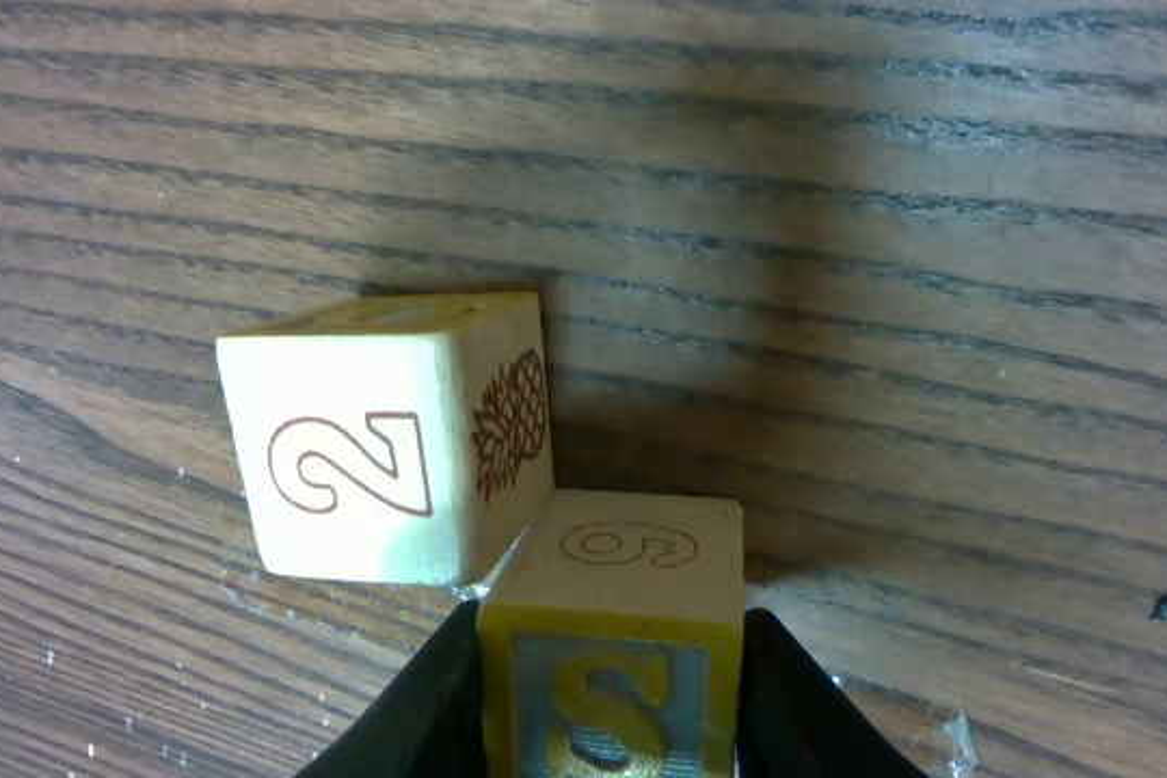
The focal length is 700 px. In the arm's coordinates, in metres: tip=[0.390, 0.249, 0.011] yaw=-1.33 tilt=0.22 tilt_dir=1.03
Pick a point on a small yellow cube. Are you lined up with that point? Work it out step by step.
Small yellow cube: at (608, 616)
Spot straight below the gripper: (634, 643)
Gap right in the image: about -0.001 m
Gap up in the image: about 0.015 m
Image right, in the arm's axes = (cos(yaw), sin(yaw)) = (cos(-1.33), sin(-1.33)) = (0.238, -0.971)
Image up, in the arm's axes = (-sin(yaw), cos(yaw)) = (0.971, 0.238)
Move = gap right * image right + gap up * image up = -0.001 * (0.238, -0.971) + 0.015 * (0.971, 0.238) = (0.014, 0.005) m
Goal = tip + move = (0.390, 0.249) + (0.014, 0.005) = (0.404, 0.254) m
Length of the move = sqrt(0.014^2 + 0.005^2) = 0.015 m
Lined up (within 0.02 m)? 0.015 < 0.02, so yes
